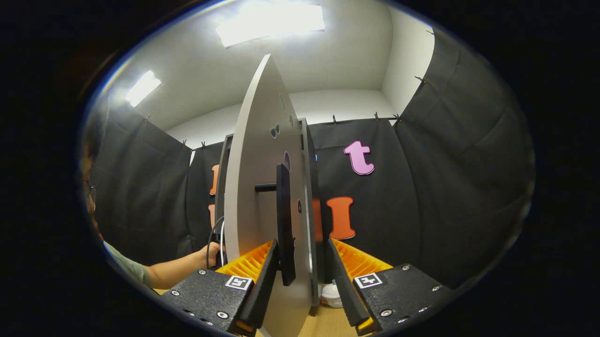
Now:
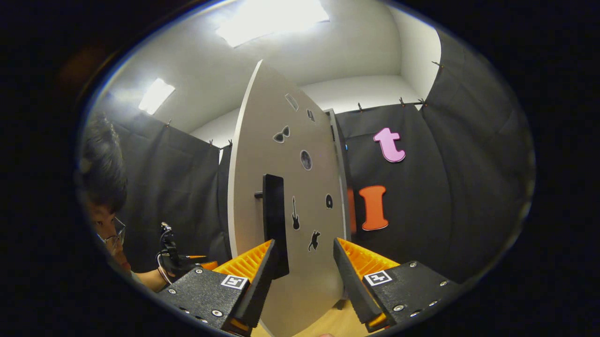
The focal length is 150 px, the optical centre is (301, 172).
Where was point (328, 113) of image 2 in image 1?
[300, 122]
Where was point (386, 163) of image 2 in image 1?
[354, 175]
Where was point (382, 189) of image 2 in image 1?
[350, 200]
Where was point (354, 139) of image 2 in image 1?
[324, 151]
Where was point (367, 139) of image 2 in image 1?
[337, 151]
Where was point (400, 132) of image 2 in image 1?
[371, 146]
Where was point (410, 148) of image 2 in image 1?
[380, 161]
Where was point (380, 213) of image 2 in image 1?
[347, 223]
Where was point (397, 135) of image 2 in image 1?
[368, 149]
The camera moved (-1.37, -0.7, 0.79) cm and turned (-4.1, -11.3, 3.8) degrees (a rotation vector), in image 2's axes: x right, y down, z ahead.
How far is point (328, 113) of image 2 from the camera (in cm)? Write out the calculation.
Match in image 1: (300, 122)
Lens distortion: too large to triangulate
Depth by eye ≈ 58.8 cm
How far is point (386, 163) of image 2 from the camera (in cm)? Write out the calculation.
Match in image 1: (354, 175)
Lens distortion: too large to triangulate
Depth by eye ≈ 80.3 cm
